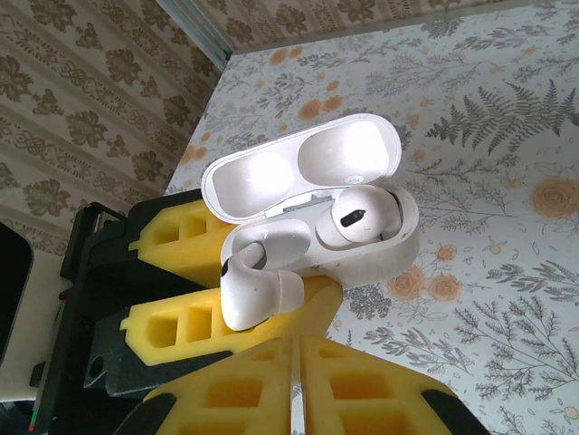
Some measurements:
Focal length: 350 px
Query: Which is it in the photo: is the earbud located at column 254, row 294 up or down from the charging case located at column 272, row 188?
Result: down
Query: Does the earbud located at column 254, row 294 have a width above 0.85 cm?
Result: yes
